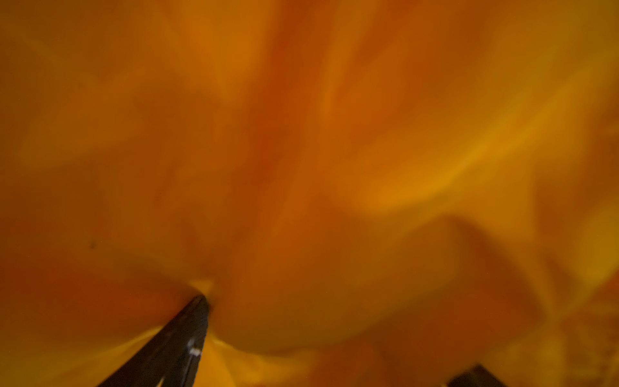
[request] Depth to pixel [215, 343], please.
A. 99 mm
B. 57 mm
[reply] A.
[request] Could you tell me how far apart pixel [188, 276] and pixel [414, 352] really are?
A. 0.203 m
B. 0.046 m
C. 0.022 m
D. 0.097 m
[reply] D.
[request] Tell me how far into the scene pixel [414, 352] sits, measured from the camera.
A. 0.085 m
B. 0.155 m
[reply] A.
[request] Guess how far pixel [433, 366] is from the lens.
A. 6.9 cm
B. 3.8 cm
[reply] A.
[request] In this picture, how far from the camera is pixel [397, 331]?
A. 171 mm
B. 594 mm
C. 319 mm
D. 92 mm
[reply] D.
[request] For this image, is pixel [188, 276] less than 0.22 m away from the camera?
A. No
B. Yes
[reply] B.
